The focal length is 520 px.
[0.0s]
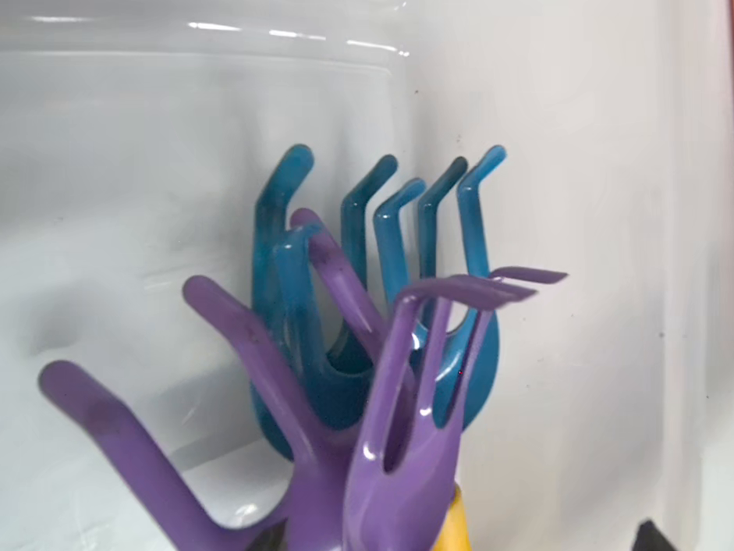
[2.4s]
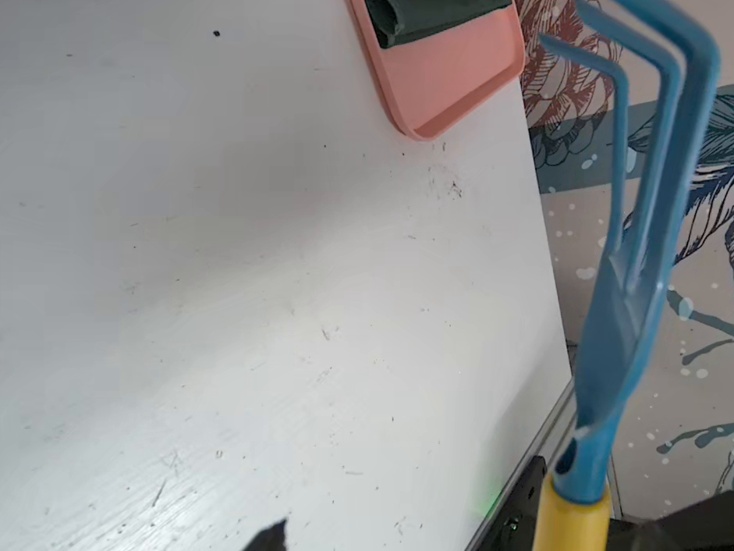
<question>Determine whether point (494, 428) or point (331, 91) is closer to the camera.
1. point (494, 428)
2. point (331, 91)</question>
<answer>2. point (331, 91)</answer>
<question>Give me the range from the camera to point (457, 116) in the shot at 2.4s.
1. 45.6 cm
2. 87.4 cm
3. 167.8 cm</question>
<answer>1. 45.6 cm</answer>
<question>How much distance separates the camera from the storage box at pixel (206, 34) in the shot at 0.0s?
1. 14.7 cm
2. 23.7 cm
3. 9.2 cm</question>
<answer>1. 14.7 cm</answer>
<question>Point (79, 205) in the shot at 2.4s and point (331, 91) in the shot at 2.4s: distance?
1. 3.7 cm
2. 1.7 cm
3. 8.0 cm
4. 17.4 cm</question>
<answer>4. 17.4 cm</answer>
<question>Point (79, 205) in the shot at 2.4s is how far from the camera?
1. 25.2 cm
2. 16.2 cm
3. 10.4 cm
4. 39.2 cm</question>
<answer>1. 25.2 cm</answer>
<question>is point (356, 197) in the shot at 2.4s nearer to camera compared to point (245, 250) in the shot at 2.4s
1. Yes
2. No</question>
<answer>2. No</answer>
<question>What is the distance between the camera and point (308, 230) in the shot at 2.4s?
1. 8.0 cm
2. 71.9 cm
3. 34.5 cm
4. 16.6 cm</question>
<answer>3. 34.5 cm</answer>
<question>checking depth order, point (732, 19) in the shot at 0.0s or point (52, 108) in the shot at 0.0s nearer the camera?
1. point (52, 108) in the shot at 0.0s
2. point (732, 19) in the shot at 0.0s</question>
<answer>1. point (52, 108) in the shot at 0.0s</answer>
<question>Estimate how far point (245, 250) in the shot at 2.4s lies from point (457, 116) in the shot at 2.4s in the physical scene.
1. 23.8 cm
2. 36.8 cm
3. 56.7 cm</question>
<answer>1. 23.8 cm</answer>
